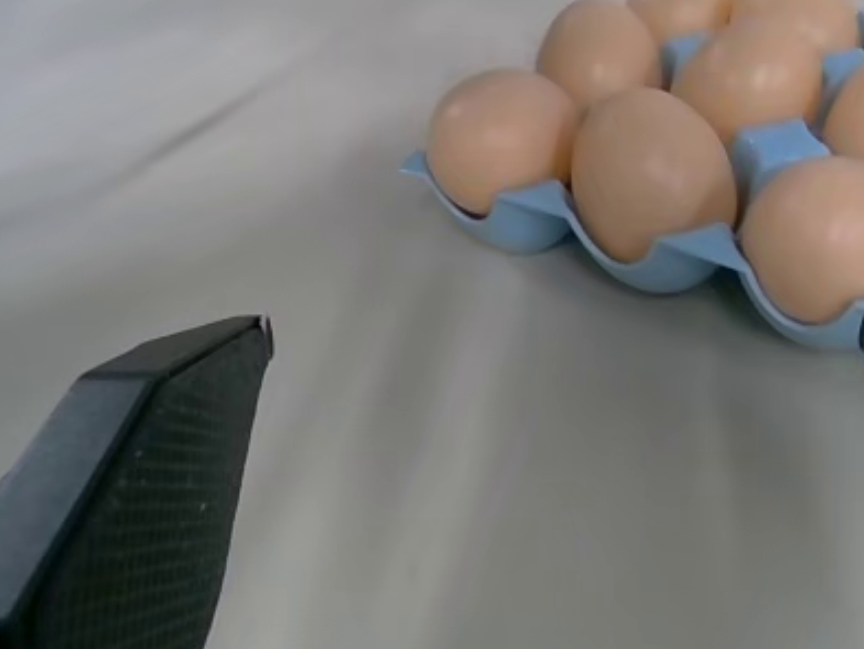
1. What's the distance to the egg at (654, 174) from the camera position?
The egg at (654, 174) sits about 9in away.
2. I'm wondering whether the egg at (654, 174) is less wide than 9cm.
yes
